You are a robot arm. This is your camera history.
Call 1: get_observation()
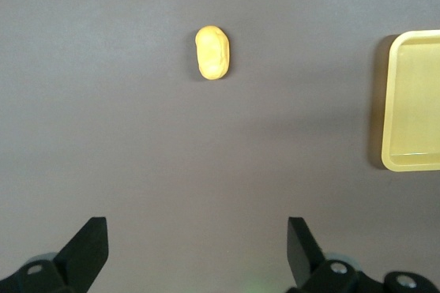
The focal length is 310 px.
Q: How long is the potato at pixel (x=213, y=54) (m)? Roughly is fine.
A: 0.09 meters
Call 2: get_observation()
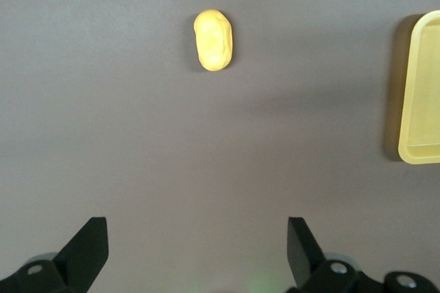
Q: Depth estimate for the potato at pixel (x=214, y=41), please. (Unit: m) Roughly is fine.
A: 0.45 meters
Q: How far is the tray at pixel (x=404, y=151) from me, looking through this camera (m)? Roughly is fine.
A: 0.54 meters
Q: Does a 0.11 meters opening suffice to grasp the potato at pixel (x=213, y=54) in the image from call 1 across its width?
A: yes
